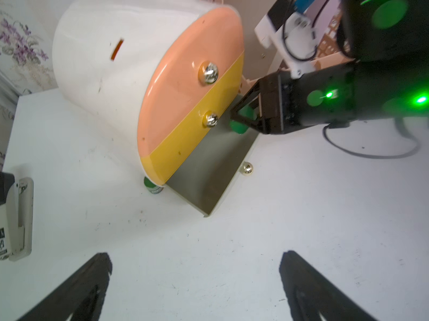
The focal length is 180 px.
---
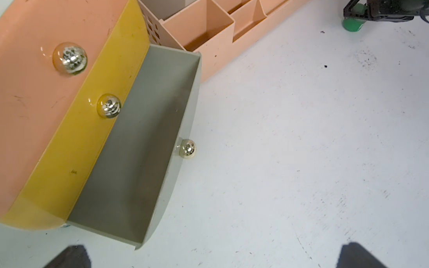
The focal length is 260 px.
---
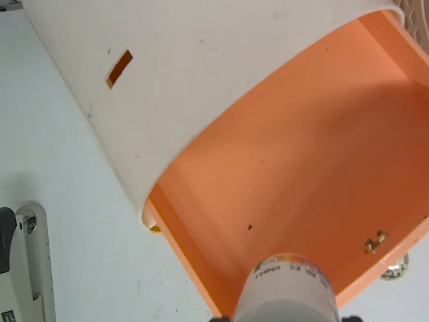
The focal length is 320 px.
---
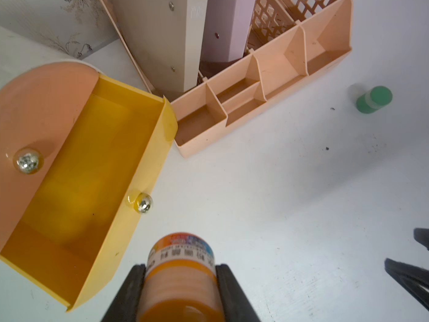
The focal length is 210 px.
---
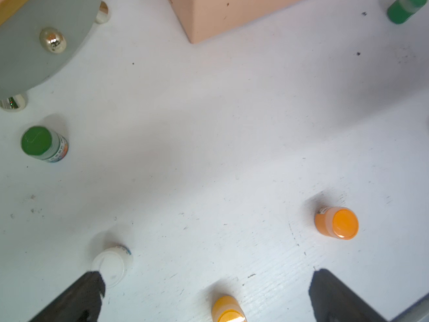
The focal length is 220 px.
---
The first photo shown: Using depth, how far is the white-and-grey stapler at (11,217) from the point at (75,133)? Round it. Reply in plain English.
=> About 20 cm, straight-line.
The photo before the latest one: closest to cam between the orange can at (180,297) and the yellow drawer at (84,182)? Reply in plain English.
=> Should be the orange can.
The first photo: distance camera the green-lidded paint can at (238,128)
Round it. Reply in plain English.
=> Roughly 29 cm from the viewpoint.
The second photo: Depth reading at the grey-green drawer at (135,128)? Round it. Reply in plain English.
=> Approximately 30 cm.
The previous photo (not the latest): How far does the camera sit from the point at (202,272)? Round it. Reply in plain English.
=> About 8 cm from the camera.
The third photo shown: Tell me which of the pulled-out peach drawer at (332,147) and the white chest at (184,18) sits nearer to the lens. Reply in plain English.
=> The white chest is in front.
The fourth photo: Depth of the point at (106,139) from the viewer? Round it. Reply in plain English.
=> Around 28 cm.
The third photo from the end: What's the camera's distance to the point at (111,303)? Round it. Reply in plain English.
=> Around 42 cm.
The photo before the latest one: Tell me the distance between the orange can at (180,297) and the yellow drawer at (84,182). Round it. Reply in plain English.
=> Looks like 27 cm.
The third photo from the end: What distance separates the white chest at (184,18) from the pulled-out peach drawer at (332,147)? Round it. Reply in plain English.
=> They're about 12 cm apart.
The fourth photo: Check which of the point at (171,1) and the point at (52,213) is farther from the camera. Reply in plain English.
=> The point at (52,213), I'd say.
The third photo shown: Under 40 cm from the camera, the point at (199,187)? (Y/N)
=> Y
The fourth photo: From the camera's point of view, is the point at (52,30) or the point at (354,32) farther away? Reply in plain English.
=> I'd go with the point at (354,32).
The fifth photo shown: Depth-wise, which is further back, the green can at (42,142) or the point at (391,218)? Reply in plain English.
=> The point at (391,218) is further.
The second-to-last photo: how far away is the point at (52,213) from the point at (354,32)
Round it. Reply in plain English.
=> That's roughly 60 cm.
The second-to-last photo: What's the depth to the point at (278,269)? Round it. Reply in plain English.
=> 36 cm or so.
